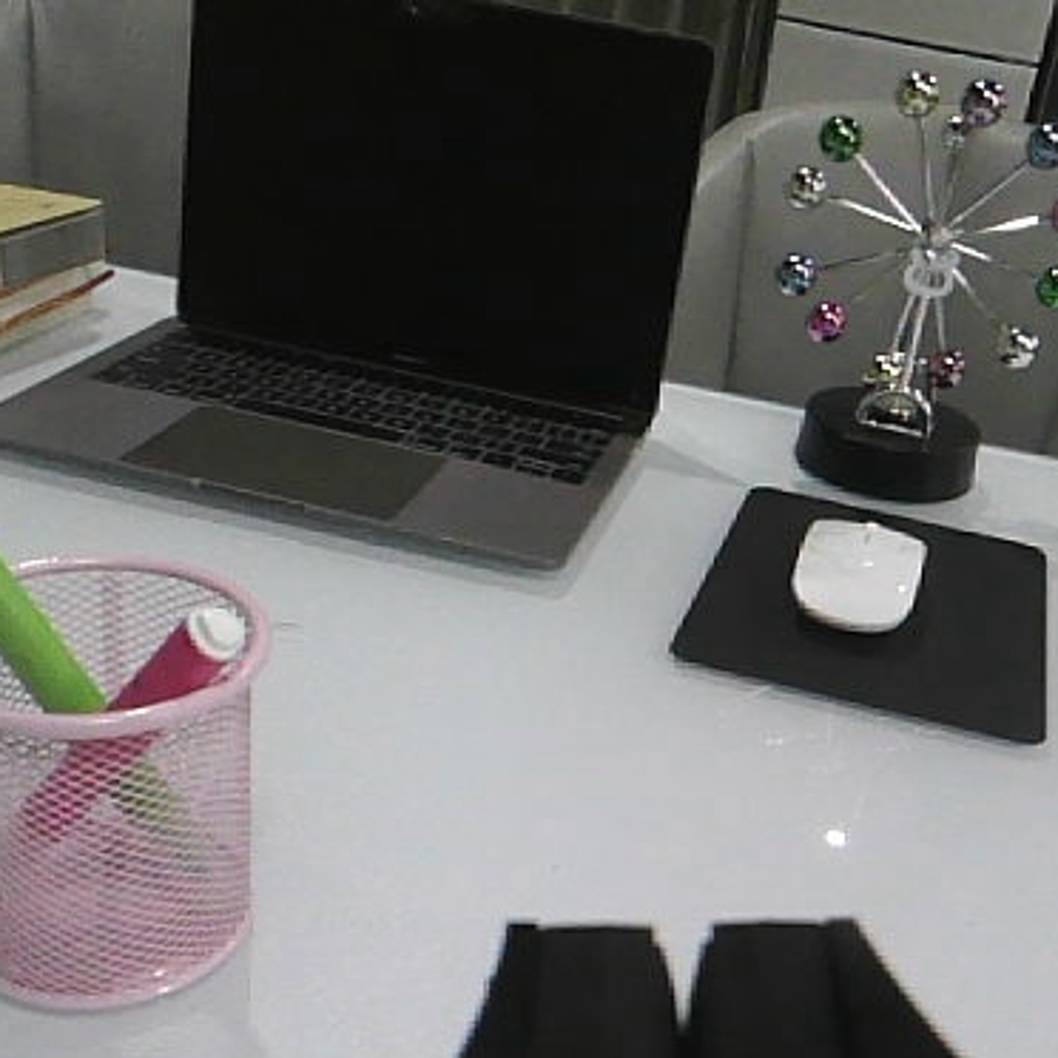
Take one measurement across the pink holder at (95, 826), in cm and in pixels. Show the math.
True span ~ 12.6 cm
Opposite edges: (86, 561), (86, 1008)
Apparent span = 1008 - 561 = 447 px
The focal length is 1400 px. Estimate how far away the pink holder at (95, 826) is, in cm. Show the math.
Distance = focal length * true span / apparent span = 1400 * 12.6 / 447 = 39.5 cm
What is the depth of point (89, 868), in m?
0.366
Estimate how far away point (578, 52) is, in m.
0.763
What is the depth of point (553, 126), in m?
0.776
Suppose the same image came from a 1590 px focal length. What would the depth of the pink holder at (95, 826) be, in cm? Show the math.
Distance = focal length * true span / apparent span = 1590 * 12.6 / 447 = 44.8 cm
